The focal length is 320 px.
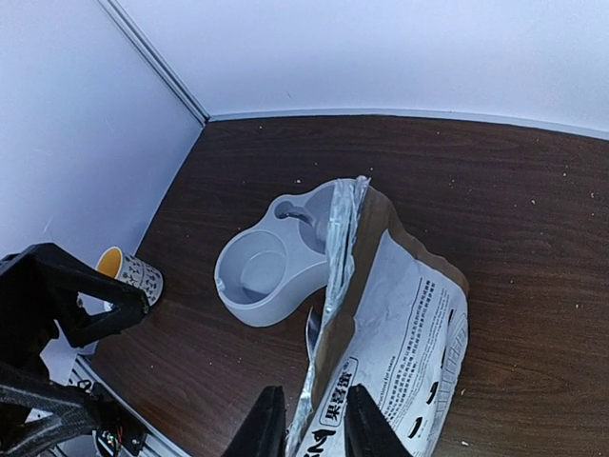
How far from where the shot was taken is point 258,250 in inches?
21.04

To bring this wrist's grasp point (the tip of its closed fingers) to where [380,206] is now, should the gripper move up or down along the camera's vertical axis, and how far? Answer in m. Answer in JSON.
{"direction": "up", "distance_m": 0.065}

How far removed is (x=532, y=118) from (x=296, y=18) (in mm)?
474

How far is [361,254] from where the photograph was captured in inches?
6.36

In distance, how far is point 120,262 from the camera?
0.548m

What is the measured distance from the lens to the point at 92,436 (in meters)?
0.480

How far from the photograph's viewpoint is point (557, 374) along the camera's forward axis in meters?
0.297

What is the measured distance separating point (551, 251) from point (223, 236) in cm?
56.4

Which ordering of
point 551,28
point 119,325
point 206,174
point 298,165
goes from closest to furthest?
1. point 119,325
2. point 551,28
3. point 298,165
4. point 206,174

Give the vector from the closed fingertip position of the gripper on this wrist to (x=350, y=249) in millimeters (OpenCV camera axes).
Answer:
(17, -44, 54)

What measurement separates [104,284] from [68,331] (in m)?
0.055

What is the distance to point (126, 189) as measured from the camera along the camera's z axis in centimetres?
70.5

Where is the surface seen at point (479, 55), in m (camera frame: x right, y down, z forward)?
(0.282, -0.283, 0.433)

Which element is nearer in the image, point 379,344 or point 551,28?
point 379,344

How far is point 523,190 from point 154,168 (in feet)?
2.700

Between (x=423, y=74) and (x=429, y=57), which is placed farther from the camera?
(x=423, y=74)

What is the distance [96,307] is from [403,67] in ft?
2.762

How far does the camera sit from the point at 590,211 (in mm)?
367

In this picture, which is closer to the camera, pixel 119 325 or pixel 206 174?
pixel 119 325

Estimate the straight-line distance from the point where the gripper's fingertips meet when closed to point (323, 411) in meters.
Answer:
0.076

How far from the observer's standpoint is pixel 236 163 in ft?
2.287

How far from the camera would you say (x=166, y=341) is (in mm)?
539

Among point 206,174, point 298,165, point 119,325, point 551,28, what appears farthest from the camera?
point 206,174

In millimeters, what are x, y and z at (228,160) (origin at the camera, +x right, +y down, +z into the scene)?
(-184, -151, 712)

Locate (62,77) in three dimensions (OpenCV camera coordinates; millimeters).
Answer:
(-532, -320, 500)

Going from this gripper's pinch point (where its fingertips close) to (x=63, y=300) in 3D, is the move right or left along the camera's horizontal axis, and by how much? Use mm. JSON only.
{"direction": "left", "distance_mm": 143}

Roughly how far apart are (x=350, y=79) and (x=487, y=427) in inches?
24.67
